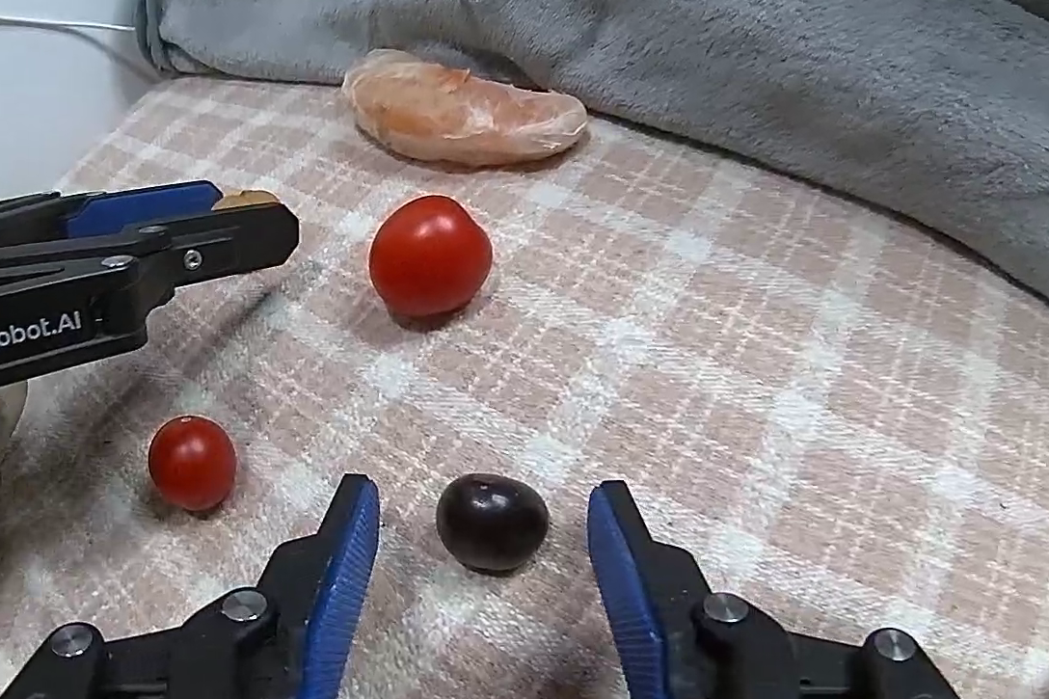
**how wide is the dark plum-like fruit at 492,524, more than 0.01 meters?**
Yep.

**I'd like to know the distance between the grey blanket at 915,93 and the dark plum-like fruit at 492,524. Answer in a sentence.**
In the real scene, the grey blanket at 915,93 and the dark plum-like fruit at 492,524 are separated by 0.166 meters, point to point.

